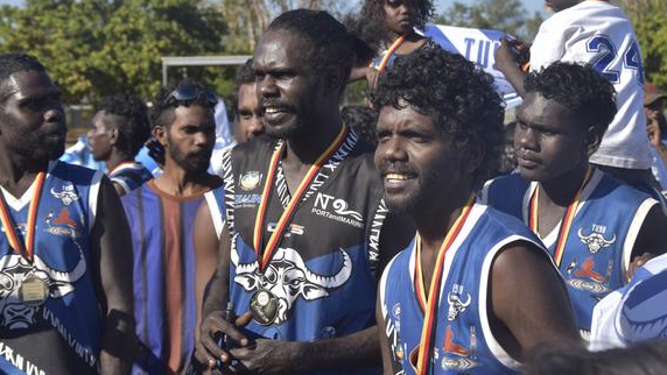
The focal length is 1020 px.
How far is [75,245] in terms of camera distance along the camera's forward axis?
428cm

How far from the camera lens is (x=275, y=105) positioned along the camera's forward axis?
409 cm

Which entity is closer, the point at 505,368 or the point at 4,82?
the point at 505,368

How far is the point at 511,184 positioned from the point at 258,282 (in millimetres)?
1465

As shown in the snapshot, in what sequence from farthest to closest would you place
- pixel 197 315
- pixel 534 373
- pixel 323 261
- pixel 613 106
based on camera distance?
1. pixel 197 315
2. pixel 613 106
3. pixel 323 261
4. pixel 534 373

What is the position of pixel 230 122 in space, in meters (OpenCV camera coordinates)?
(-1.36, -0.86, 13.50)

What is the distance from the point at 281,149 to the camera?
4252mm

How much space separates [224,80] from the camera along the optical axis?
31.2 meters

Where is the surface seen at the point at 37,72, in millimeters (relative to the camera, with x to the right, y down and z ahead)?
(-1295, -503, 4482)

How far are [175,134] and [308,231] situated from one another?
8.37ft

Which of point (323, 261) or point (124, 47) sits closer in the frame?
point (323, 261)

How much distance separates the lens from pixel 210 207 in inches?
208

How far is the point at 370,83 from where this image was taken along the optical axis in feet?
19.1

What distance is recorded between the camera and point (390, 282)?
3541 millimetres

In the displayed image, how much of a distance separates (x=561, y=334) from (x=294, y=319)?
4.24 feet

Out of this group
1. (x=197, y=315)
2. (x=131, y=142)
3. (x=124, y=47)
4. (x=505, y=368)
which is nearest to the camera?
(x=505, y=368)

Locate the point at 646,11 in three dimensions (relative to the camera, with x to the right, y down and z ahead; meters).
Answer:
(10.00, -5.64, 32.46)

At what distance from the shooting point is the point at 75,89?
3591 centimetres

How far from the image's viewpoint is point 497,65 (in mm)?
5866

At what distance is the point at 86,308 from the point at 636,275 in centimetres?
246

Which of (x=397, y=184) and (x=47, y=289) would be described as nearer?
(x=397, y=184)

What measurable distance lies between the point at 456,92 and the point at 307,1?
36.9 meters

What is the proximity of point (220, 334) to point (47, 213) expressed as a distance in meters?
0.97
